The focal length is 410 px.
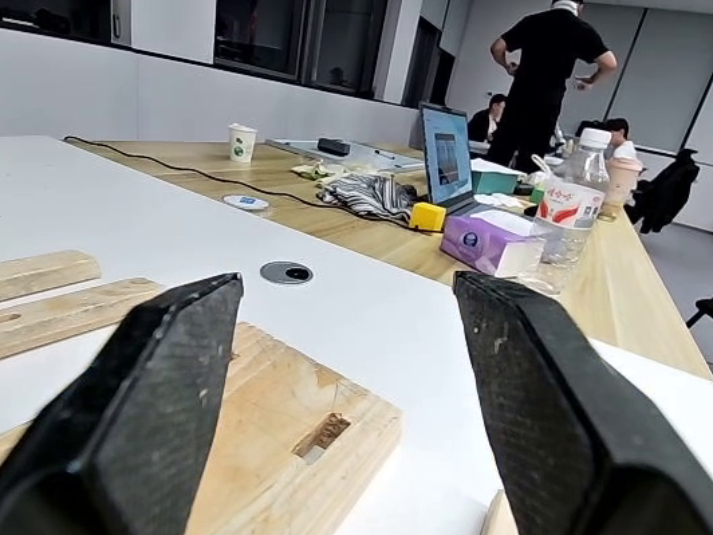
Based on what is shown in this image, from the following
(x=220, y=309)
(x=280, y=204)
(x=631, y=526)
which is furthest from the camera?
(x=280, y=204)

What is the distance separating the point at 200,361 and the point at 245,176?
874 millimetres

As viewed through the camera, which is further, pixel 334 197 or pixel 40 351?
pixel 334 197

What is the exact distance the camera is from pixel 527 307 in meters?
0.072

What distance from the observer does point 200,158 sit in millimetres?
975

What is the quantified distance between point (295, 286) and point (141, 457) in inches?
14.37

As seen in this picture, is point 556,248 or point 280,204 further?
point 280,204

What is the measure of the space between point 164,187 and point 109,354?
2.212 feet

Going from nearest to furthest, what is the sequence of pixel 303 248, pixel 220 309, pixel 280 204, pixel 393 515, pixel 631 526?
pixel 631 526 → pixel 220 309 → pixel 393 515 → pixel 303 248 → pixel 280 204

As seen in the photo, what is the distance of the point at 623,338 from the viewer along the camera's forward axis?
1.611 ft

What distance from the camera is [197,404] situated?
2.89 inches

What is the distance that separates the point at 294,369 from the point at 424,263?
0.386 m

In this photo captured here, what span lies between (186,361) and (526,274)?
0.582 metres

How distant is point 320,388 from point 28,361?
192mm

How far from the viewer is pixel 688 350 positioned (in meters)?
0.488

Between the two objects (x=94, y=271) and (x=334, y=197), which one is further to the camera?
(x=334, y=197)

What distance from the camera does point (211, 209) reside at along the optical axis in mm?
596

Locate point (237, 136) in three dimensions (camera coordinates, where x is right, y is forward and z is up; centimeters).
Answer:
(-29.8, 101.3, 33.0)

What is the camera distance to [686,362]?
1.502 feet

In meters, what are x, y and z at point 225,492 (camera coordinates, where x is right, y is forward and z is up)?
(-0.054, 0.166, -0.093)

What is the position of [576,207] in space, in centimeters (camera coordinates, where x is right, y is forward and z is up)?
(27.1, 51.4, 7.4)

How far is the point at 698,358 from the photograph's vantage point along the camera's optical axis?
471 millimetres

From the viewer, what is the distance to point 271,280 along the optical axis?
0.424m
